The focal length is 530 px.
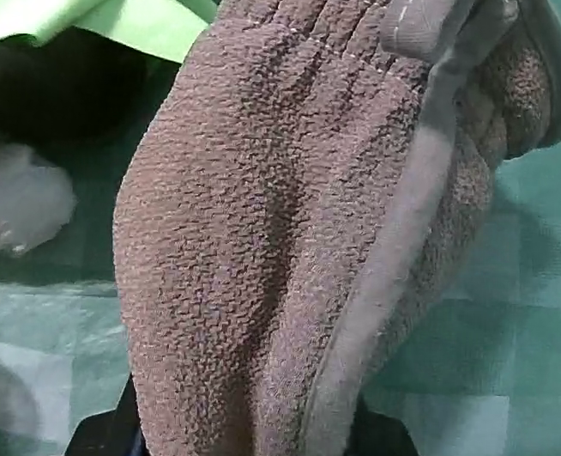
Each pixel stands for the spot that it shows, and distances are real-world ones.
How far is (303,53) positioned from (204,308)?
0.05 m

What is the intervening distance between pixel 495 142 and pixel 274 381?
0.186 ft

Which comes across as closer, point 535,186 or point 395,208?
point 395,208

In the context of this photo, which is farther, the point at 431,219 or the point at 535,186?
the point at 535,186

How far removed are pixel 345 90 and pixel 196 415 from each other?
0.06 meters

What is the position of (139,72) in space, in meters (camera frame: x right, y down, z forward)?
(-0.048, -0.054, 0.173)

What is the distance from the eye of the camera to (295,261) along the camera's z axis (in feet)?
0.28

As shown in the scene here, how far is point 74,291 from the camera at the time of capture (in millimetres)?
168

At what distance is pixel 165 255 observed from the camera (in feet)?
0.29

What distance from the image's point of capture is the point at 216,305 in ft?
0.28

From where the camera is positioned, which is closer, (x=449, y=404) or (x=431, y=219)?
(x=431, y=219)

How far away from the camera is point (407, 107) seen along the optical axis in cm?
8.2

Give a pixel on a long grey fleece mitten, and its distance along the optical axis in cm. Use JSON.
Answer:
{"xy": [298, 236], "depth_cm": 8.5}

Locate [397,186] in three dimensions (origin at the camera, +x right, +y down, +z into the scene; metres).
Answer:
(0.018, -0.006, 0.082)

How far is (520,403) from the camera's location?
16.2cm

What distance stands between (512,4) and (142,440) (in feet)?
0.32

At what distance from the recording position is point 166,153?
9.1 cm

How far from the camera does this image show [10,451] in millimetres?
158
